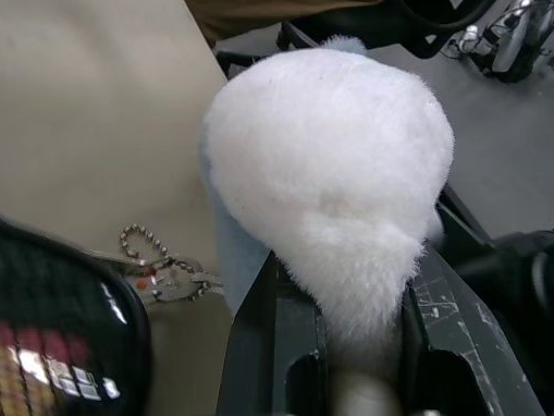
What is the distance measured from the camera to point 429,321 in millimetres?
62

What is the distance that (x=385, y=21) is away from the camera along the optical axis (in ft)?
2.719

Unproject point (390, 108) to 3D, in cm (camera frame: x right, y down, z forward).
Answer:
(1.9, -1.7, 7.2)

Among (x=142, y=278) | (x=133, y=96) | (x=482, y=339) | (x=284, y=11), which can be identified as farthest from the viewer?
(x=284, y=11)

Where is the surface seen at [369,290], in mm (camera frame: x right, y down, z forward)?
(14, 12, 65)

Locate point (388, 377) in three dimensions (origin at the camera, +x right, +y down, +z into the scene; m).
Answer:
(0.017, 0.026, 0.065)

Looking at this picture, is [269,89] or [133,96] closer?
[269,89]

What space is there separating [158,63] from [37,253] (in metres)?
0.134

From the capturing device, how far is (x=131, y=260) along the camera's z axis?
0.544 ft

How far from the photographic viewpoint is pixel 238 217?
7.4cm

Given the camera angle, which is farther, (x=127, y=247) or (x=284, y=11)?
(x=284, y=11)

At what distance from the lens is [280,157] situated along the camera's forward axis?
6.9cm

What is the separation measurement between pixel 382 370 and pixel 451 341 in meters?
0.011

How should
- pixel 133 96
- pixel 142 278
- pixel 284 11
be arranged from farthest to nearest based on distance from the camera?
pixel 284 11 > pixel 133 96 > pixel 142 278

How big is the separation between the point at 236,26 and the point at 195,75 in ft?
2.156

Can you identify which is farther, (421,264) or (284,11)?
(284,11)

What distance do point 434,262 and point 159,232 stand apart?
129 mm

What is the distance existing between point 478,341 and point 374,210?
2.4cm

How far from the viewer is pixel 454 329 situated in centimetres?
6.1

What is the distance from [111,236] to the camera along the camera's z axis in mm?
169

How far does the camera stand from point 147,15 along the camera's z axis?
0.812ft

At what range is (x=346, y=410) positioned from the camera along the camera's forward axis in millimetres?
61
